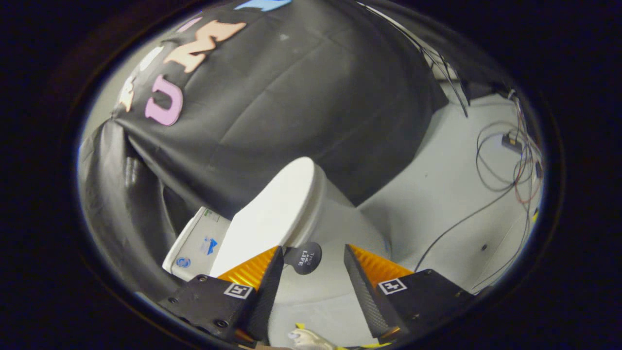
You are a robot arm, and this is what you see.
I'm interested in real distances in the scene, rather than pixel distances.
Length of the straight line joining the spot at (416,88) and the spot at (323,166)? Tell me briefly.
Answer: Best guess: 0.473 m.
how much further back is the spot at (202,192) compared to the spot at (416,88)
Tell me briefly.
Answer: Roughly 0.244 m.
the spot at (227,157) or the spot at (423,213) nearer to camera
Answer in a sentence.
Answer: The spot at (423,213) is in front.
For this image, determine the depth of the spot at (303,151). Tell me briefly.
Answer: Depth: 0.499 m.
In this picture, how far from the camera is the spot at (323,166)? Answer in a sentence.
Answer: Its depth is about 0.523 m.
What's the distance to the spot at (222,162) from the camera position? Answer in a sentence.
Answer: I'd estimate 0.538 m.
